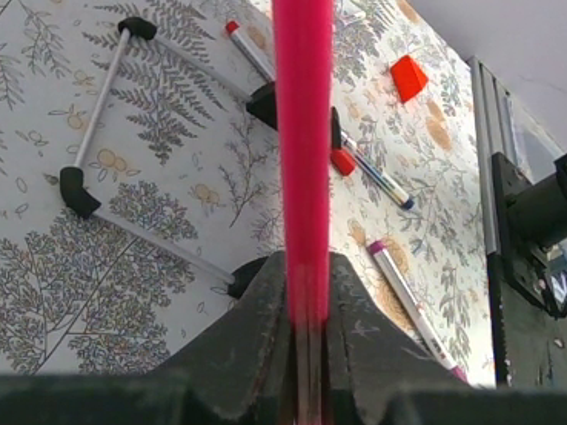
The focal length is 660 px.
the point at (x=461, y=168) observed depth (centimeters): 66
the point at (x=397, y=315) range from camera (centimeters): 45
the point at (x=208, y=301) depth from viewpoint (centimeters): 34
farther from lens, the point at (x=23, y=309) or the point at (x=189, y=293): point at (x=189, y=293)
viewer distance to the point at (x=517, y=177) (centimeters): 73
